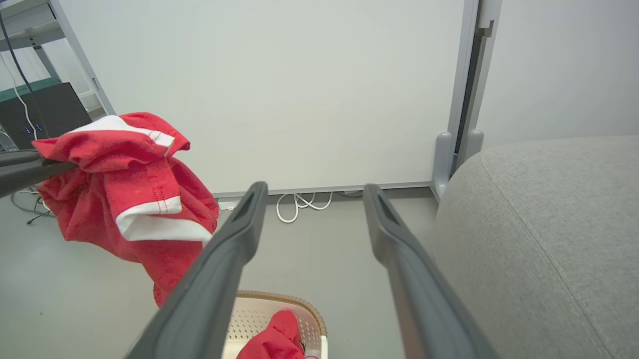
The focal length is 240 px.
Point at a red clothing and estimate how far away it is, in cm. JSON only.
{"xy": [132, 205], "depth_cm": 16.9}
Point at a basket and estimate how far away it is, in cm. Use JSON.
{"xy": [258, 304], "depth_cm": 43.9}
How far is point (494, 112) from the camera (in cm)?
62.1
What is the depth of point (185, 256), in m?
0.221
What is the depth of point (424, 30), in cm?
53.6
